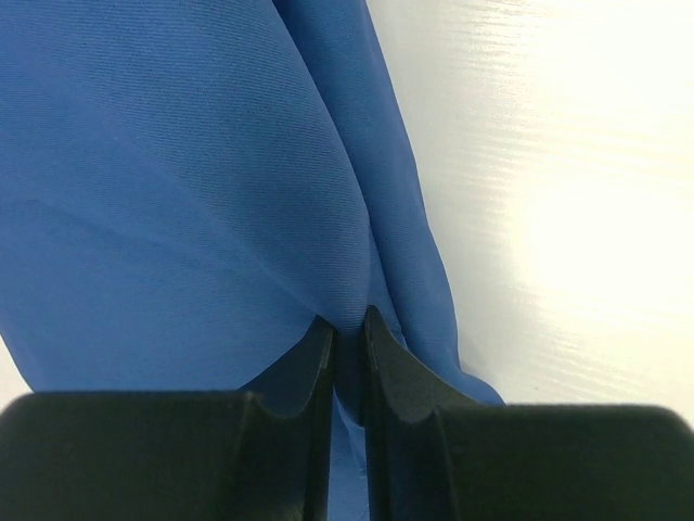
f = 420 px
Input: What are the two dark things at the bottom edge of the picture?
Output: They look like the fingers of your gripper.
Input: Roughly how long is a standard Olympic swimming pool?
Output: A standard Olympic swimming pool is 50 metres long.
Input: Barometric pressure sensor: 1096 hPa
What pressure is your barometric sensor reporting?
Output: The barometric sensor is reporting 1096 hPa.
Input: Determine whether the spot at (317, 486) is positioned farther from the camera than the blue cloth at (196, 163).
Output: no
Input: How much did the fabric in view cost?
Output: Can't tell from a photo.
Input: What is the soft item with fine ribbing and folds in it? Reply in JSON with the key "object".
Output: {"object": "cloth"}
